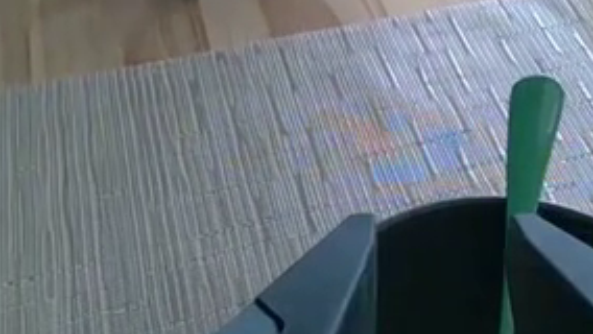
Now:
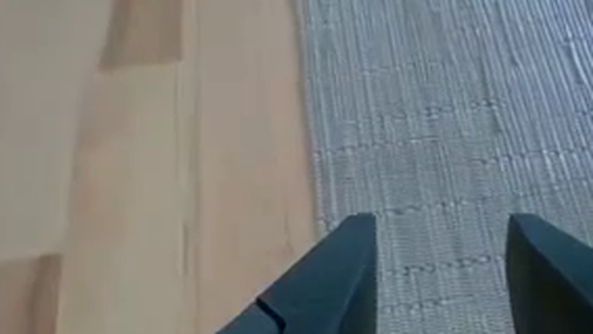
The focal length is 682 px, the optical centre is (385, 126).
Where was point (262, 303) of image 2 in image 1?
on the gripper
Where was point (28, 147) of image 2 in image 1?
out of view
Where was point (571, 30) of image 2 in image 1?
out of view
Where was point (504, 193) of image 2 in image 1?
out of view
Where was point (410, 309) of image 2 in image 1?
out of view
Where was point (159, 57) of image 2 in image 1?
out of view
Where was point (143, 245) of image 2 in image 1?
out of view
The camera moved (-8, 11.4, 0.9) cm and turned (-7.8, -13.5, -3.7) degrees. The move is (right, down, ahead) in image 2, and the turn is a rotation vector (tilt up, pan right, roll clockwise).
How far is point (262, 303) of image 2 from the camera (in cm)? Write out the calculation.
Match in image 1: it moves with the camera, so can't triangulate
Depth: about 7.4 cm
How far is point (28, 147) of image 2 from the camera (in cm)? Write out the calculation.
Match in image 1: out of view, so can't triangulate
Depth: about 23.9 cm
